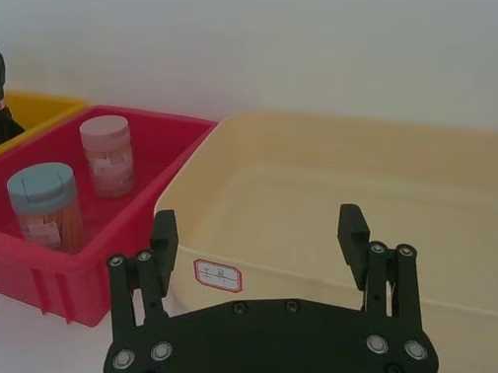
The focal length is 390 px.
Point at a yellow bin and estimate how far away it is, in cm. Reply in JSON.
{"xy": [37, 111], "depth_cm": 53.4}
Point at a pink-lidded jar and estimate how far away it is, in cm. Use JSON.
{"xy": [106, 135], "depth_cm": 39.4}
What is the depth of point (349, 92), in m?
0.430
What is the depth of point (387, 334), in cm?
10.5
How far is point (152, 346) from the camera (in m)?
0.105
